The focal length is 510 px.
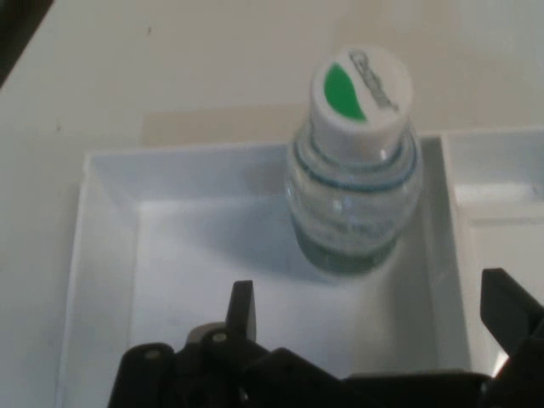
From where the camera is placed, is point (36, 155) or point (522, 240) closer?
point (522, 240)

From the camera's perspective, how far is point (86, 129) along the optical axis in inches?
15.20

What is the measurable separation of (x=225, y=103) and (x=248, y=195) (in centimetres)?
8.1

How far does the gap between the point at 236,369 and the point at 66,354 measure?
0.584 ft

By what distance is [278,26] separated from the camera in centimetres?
40.2

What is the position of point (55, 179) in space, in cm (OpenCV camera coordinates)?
(-15.6, -1.7, 37.4)

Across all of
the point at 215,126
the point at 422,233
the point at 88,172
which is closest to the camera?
the point at 88,172

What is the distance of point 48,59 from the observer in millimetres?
411

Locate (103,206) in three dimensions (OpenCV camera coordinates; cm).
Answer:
(-9.9, 0.2, 30.2)

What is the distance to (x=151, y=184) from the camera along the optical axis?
1.049 ft

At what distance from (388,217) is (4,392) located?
0.875 ft

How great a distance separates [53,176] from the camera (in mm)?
375

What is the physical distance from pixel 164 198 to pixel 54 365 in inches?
4.94

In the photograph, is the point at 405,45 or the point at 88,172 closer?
the point at 88,172

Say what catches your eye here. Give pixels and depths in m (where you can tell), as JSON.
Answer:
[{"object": "bottle", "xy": [353, 195]}, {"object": "box wall", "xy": [110, 221], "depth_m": 0.312}]

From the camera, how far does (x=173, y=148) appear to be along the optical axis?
286mm

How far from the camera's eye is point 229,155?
29.3 centimetres

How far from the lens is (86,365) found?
11.05 inches
